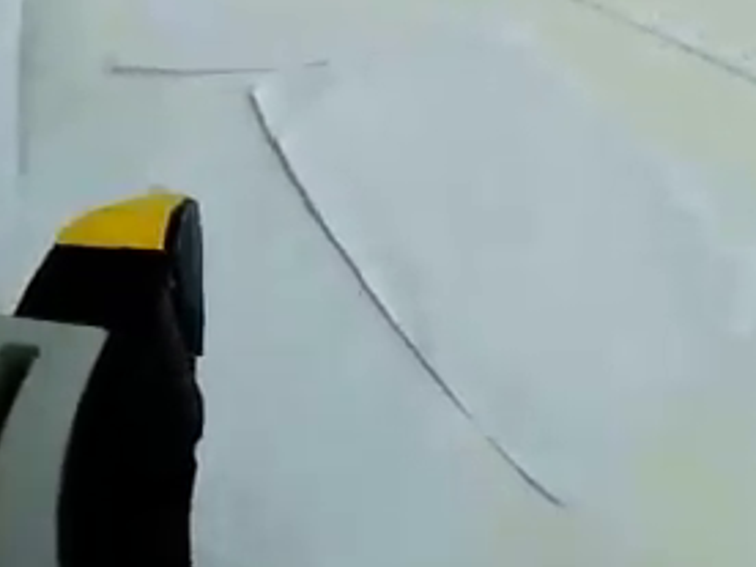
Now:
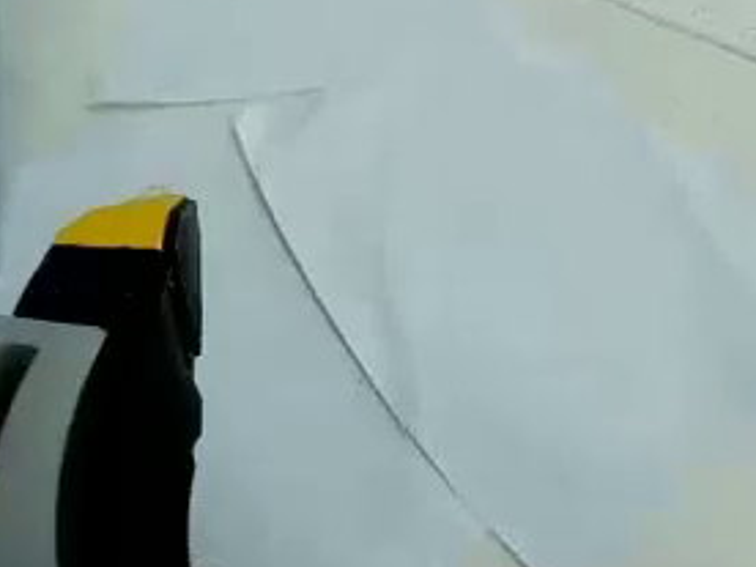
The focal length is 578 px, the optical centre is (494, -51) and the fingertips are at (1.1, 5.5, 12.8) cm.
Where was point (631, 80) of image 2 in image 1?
[603, 72]
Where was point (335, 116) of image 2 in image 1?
[345, 87]
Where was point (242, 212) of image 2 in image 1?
[262, 169]
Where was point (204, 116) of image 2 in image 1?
[220, 83]
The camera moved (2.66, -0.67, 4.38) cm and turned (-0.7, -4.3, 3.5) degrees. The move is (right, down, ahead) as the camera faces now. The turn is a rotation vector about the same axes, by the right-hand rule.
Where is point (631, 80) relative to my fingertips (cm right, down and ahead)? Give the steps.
Same point in image 1: (603, 72)
Lens distortion: too large to triangulate
Depth: about 34.7 cm
Right of the camera: about 8.6 cm
Down from the camera: about 8.2 cm
From the fingertips = (right, down, depth) - fingertips = (8.6, 8.2, 34.7) - (1.1, 5.5, 12.8) = (7.5, 2.7, 21.9) cm
If I closed now, would that point be between the fingertips? no
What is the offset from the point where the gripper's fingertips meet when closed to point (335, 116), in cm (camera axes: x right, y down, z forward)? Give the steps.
Same point in image 1: (345, 87)
Lens distortion: small
Without the rotation = (345, 87) rotated by (0.7, 4.3, -3.5) degrees = (399, 85)
Shift in x = 399 - 335 = 64 px
Pixels from centre = 399 - 494 = -95 px
Depth = (focal length * move right - pixels from centre * move ahead) / shift = (578 * 2.66 - (-95) * 4.38) / 64 = (1537.48 - (-416.1)) / 64 = 1953.58 / 64 = 30.5 cm
Right of the camera: about -8.9 cm
Down from the camera: about 9.4 cm
From the fingertips = (right, down, depth) - fingertips = (-8.9, 9.4, 30.5) - (1.1, 5.5, 12.8) = (-10.0, 3.9, 17.7) cm
If I closed now, would that point be between the fingertips? no
